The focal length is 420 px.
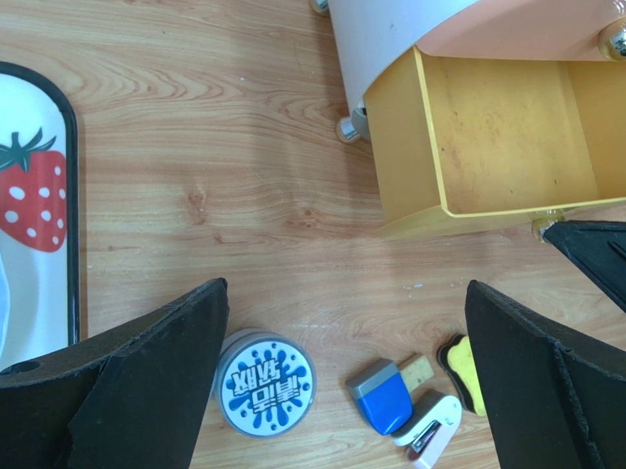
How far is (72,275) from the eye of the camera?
0.299 m

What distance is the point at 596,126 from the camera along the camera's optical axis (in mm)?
339

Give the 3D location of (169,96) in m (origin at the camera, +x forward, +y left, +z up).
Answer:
(0.349, 0.114, 0.110)

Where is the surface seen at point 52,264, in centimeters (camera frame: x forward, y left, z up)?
(30.3, 17.7, -2.1)

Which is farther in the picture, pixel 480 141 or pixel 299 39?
pixel 299 39

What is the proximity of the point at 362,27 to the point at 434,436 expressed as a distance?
32.4 cm

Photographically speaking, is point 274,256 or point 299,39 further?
point 299,39

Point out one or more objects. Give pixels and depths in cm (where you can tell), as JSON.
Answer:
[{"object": "blue eraser", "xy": [381, 396], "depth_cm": 34.5}, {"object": "yellow eraser", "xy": [465, 366]}, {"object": "white stapler", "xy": [430, 429], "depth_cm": 35.4}, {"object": "round tin", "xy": [268, 383], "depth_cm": 27.2}]

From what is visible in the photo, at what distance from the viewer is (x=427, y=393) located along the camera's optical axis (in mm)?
374

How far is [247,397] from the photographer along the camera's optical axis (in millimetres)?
267

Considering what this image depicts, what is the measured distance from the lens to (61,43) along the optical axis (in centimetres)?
33.0

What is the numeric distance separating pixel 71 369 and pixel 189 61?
0.333m

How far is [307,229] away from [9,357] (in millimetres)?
225

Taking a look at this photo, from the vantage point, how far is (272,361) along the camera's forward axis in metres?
0.275

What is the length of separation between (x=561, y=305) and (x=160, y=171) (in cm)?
42.6

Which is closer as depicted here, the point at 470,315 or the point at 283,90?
the point at 470,315

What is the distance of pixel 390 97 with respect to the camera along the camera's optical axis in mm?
251

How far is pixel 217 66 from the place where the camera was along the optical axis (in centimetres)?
36.4
